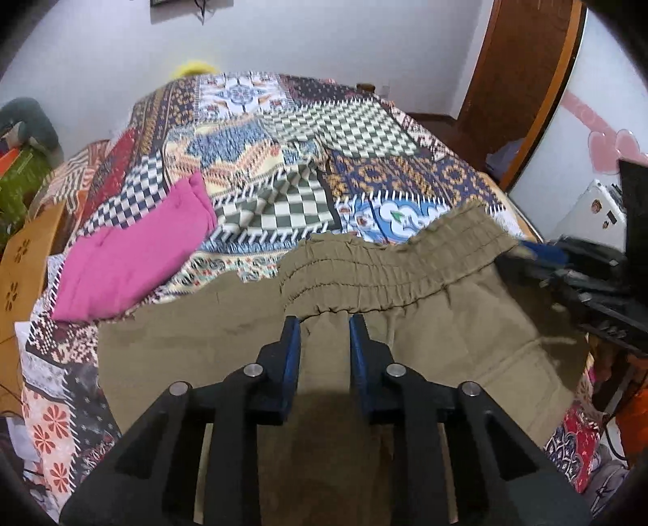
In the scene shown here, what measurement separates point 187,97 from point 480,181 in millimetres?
593

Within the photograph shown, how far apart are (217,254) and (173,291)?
0.169 ft

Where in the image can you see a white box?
(595, 211)

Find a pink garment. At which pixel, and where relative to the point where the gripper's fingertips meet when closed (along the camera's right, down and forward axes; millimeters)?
(134, 259), offset (-226, -36, 100)

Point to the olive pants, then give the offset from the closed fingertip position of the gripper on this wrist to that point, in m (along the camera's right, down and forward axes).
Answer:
(438,324), offset (0.069, 0.005, 0.008)

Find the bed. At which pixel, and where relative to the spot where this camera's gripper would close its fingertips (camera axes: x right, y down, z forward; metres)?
[365,182], offset (0.049, -0.131, 0.165)

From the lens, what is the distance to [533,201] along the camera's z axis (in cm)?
98.8

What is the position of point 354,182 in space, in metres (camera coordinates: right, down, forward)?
(0.035, -0.095, 0.292)

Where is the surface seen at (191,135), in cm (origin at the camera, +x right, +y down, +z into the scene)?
(-22.6, -21.2, 33.8)

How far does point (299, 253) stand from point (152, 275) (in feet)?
0.56

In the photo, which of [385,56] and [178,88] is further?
[385,56]

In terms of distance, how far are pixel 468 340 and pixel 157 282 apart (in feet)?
0.89

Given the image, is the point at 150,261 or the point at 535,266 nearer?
the point at 535,266

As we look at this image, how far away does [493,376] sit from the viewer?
0.11m

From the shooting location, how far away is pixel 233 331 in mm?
135

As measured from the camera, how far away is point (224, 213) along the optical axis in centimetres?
26.9

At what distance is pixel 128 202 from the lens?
0.30 m

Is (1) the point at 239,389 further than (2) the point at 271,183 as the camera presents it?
No

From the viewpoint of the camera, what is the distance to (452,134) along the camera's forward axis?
1.76 m

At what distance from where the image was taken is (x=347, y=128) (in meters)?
0.40

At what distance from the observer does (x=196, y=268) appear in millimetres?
188
